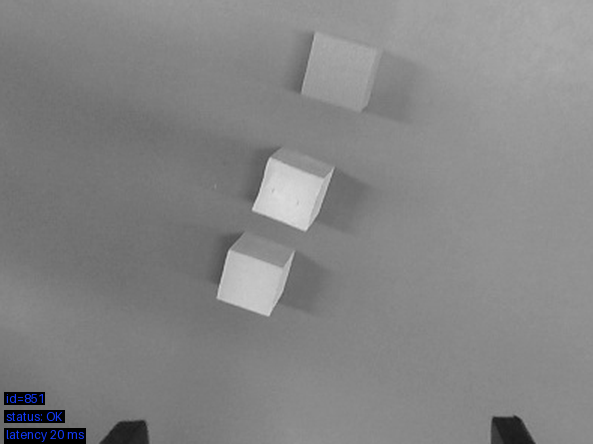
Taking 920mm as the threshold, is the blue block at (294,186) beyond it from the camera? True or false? False.
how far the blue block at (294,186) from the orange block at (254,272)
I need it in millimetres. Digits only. 107
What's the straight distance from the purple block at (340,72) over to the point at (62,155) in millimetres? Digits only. 363
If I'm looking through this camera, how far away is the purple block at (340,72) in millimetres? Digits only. 545
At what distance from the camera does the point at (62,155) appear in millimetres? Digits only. 714
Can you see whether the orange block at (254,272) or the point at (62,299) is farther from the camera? point at (62,299)
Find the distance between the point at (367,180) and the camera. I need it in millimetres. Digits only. 632
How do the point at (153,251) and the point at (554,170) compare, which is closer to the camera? point at (554,170)
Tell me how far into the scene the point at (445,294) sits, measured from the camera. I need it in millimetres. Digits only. 648
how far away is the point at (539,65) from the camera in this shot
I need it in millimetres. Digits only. 551
